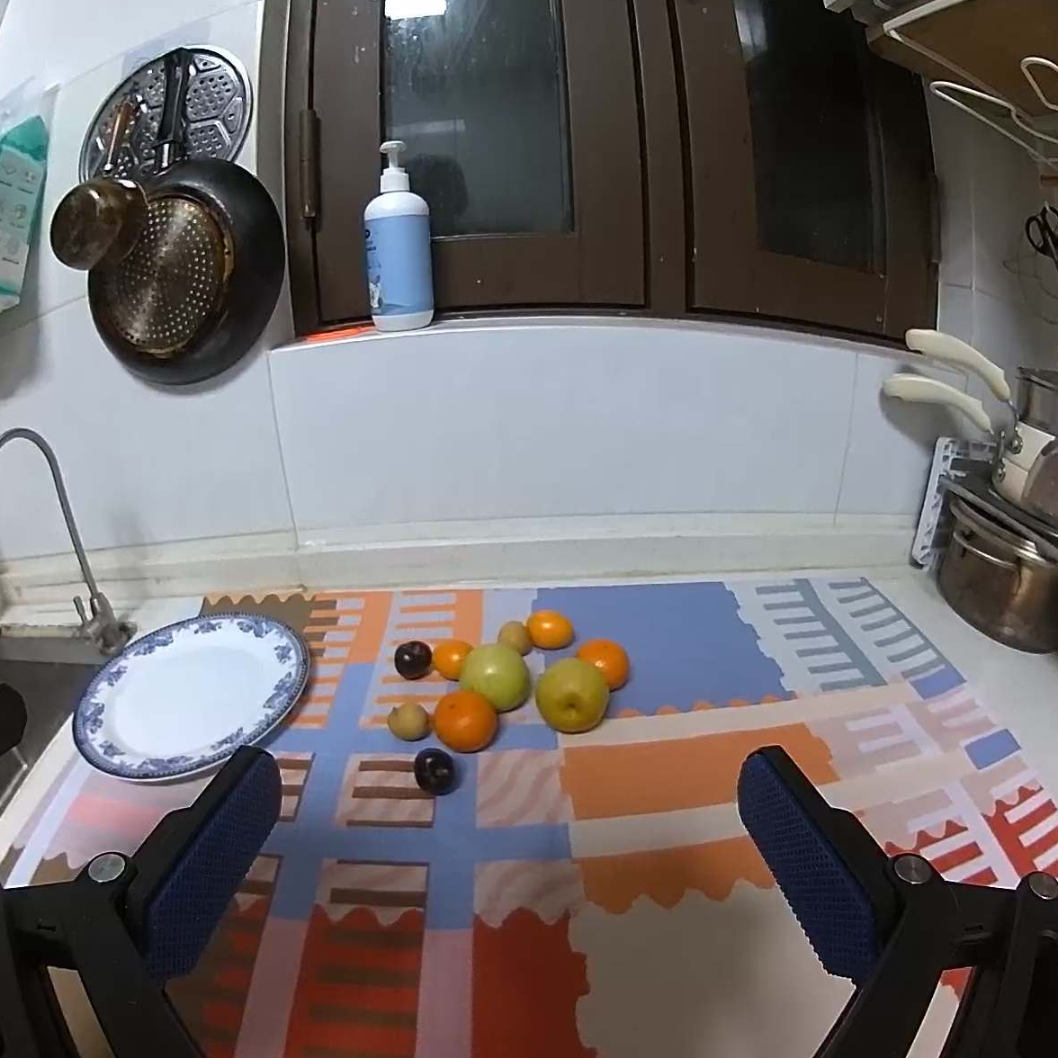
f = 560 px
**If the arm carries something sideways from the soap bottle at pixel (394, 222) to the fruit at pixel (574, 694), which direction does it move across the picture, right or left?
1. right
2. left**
1

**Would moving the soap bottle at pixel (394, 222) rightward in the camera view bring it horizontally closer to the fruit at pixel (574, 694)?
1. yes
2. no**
1

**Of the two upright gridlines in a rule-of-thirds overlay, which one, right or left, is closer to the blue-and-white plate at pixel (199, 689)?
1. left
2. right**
1

